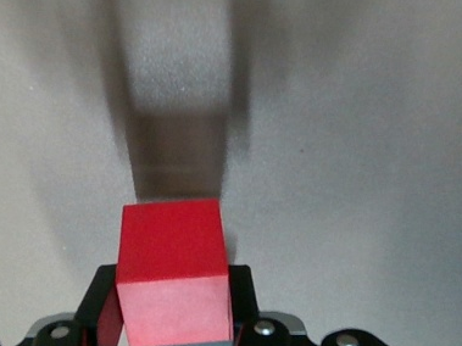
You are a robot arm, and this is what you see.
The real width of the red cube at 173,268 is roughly 3.4 centimetres.
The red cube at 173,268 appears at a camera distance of 14.4 centimetres.
